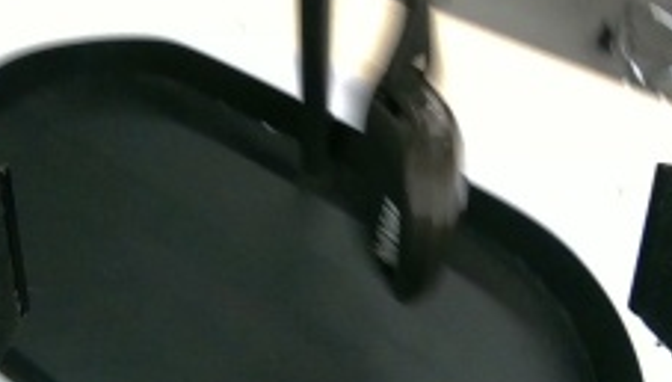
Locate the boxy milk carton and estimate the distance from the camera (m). I don't see any boxy milk carton in this image.
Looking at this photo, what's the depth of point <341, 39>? That's 0.339 m.
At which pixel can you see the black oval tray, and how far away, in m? <223, 300>, 0.251 m
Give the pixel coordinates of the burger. No burger in view, so I can't say.
